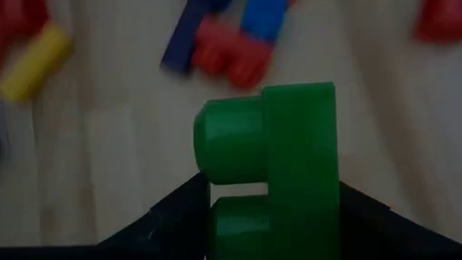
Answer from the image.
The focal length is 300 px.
Looking at the red block at x=229, y=51 and the yellow block at x=48, y=49, the one closer to the robot's fingers is the red block.
The Euclidean distance from the gripper fingertips to the green block at x=265, y=137 is 0.032 m.
